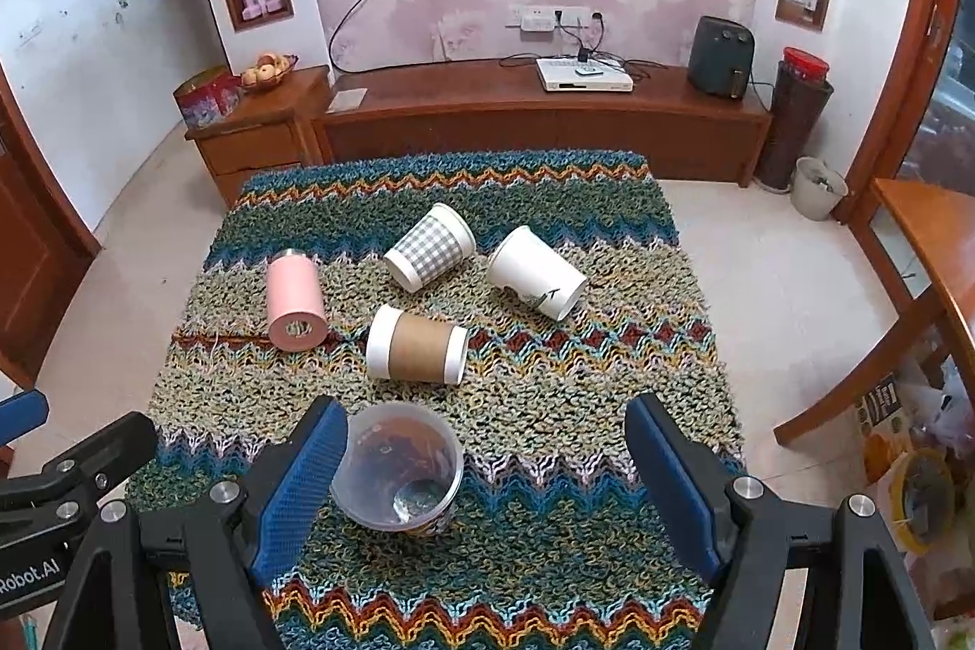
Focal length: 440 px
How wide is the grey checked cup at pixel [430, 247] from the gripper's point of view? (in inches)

2.4in

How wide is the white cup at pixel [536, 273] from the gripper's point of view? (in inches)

2.3in

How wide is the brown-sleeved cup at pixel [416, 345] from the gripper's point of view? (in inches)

2.4in

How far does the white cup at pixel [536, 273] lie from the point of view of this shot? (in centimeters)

42.2cm

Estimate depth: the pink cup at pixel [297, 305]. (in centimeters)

40.6cm

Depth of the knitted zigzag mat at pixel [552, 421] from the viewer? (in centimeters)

38.3cm

